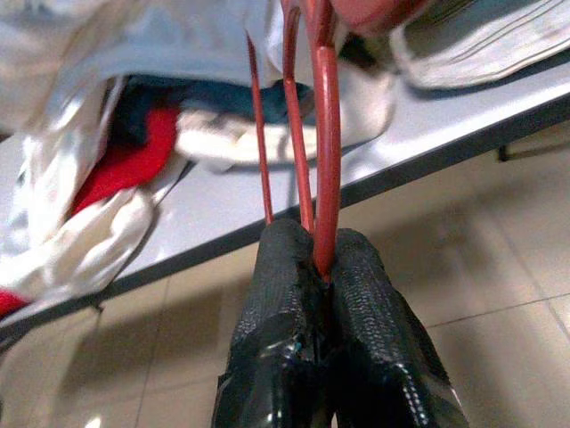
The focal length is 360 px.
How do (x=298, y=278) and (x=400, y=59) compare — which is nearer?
(x=298, y=278)

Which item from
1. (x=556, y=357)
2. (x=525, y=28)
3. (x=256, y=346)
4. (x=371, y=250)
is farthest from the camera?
(x=556, y=357)

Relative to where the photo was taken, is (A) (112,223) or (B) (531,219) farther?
(B) (531,219)

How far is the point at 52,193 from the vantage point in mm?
267

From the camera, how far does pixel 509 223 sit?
840 mm

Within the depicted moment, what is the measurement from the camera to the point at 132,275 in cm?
24.9

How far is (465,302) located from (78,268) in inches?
31.09

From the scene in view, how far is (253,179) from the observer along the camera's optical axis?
0.772ft

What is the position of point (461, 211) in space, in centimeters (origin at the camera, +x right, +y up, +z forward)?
(44.6, 0.6, 91.1)

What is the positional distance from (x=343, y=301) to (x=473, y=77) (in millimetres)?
170

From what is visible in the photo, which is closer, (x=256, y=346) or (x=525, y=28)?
(x=256, y=346)

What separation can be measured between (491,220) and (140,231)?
0.845 meters

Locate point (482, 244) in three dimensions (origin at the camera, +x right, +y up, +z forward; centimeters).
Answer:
(46.1, -7.1, 84.3)

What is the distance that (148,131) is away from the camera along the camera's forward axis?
28.3cm

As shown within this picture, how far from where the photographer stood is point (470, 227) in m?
0.880

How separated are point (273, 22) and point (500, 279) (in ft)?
2.693

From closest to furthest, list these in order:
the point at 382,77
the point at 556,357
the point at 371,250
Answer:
1. the point at 371,250
2. the point at 382,77
3. the point at 556,357

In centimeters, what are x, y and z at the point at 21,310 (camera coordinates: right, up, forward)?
(-20.7, -7.6, 28.5)

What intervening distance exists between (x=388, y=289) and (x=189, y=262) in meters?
0.194

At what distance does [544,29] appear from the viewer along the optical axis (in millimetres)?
168

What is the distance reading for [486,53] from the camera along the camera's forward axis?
0.625ft

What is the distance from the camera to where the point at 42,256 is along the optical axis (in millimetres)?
220

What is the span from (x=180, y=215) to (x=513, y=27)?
227mm
